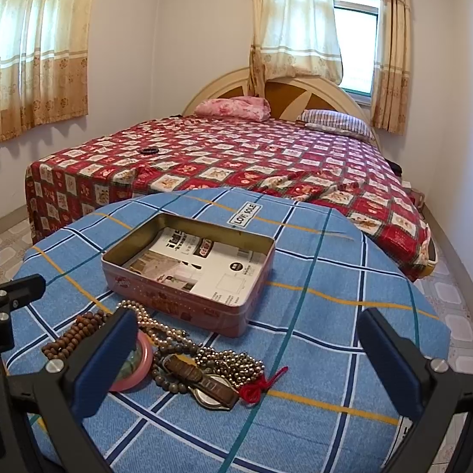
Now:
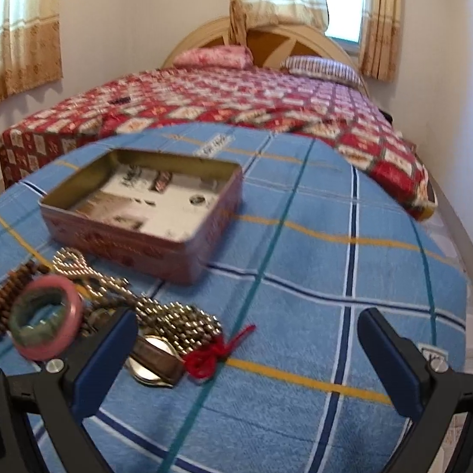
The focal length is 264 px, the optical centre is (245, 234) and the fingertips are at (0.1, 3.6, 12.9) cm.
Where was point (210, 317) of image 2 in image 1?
[257, 361]
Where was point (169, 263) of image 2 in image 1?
[222, 321]
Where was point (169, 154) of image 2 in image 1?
[211, 224]
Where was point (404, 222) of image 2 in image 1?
[402, 286]
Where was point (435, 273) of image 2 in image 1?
[423, 328]
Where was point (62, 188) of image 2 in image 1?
[119, 247]
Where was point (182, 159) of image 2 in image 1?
[222, 229]
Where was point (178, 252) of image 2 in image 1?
[231, 314]
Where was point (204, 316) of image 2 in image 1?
[253, 360]
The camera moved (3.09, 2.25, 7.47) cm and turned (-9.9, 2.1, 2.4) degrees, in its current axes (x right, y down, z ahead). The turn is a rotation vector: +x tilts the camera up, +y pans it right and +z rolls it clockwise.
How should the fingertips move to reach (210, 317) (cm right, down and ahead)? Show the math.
In image 1: (257, 361)
Lens distortion: too large to triangulate
Estimated depth ≈ 17.4 cm
Right of the camera ≈ -2.4 cm
Down from the camera ≈ 5.7 cm
From the fingertips = (right, down, depth) − fingertips = (-2.4, 5.7, 17.4) − (0.1, 3.6, 12.9) = (-2.5, 2.1, 4.5) cm
Between the fingers? no
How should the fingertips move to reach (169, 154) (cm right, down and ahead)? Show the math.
In image 1: (211, 224)
Lens distortion: too large to triangulate
Estimated depth ≈ 31.4 cm
Right of the camera ≈ -9.5 cm
Down from the camera ≈ -10.1 cm
From the fingertips = (right, down, depth) − fingertips = (-9.5, -10.1, 31.4) − (0.1, 3.6, 12.9) = (-9.6, -13.7, 18.5) cm
Between the fingers? no
